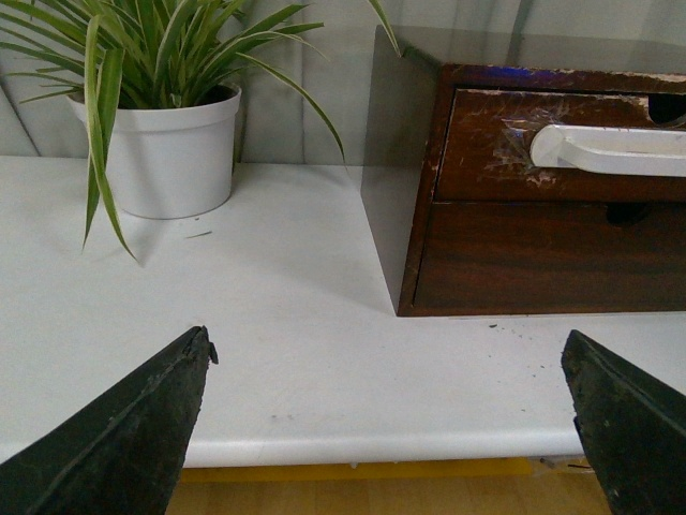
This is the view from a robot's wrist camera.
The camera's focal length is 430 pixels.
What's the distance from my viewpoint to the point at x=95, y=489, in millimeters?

62 mm from the camera.

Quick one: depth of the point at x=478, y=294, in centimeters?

It's about 37.0 cm away.

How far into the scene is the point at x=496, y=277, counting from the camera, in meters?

Depth: 0.361 m.

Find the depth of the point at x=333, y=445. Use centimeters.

Depth: 27.6 cm.

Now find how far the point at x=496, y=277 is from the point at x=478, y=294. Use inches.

That's roughly 0.9 in.

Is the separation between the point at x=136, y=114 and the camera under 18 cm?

nope

